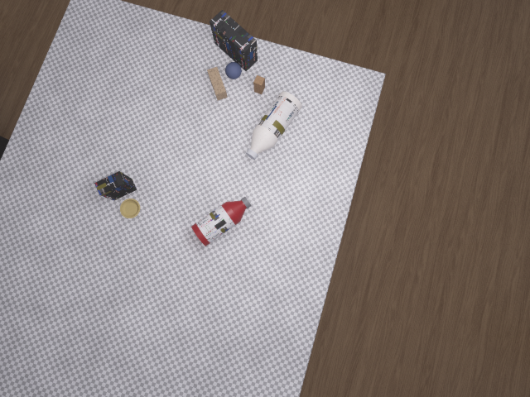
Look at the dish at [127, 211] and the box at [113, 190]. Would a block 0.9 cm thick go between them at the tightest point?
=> yes
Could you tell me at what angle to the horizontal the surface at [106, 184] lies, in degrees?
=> 0
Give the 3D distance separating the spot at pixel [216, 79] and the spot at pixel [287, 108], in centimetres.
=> 21.5
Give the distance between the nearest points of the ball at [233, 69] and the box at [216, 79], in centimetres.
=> 1.7
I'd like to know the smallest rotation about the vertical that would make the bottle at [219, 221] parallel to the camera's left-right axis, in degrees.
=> 36
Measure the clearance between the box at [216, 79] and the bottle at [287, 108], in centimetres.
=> 12.4
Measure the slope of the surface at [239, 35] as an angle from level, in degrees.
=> 0
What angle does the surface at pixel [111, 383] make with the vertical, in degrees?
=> 90
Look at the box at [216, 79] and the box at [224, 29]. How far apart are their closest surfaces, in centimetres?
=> 5.7
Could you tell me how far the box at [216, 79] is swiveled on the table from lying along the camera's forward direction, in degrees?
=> 20
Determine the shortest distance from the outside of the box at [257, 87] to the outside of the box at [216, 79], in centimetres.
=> 7.6
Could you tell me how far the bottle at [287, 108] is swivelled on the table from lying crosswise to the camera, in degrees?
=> 55
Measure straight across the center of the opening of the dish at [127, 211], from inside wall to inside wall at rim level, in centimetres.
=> 4.6
